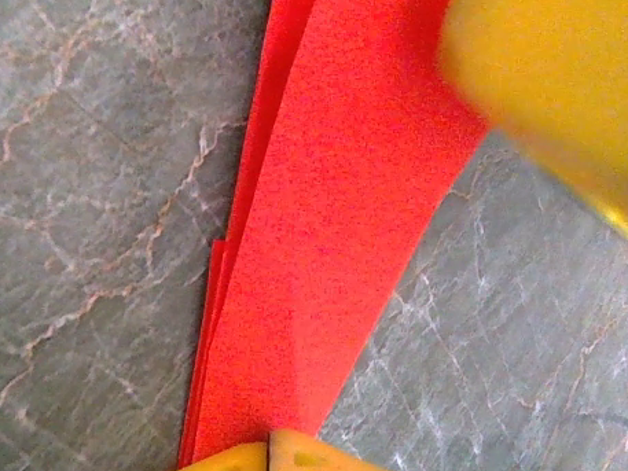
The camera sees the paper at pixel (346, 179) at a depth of 95 millimeters.
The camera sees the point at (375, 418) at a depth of 114 millimeters.
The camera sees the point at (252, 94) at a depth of 84 millimeters.
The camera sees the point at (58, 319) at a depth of 66 millimeters.
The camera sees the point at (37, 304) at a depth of 64 millimeters.
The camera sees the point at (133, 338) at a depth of 73 millimeters.
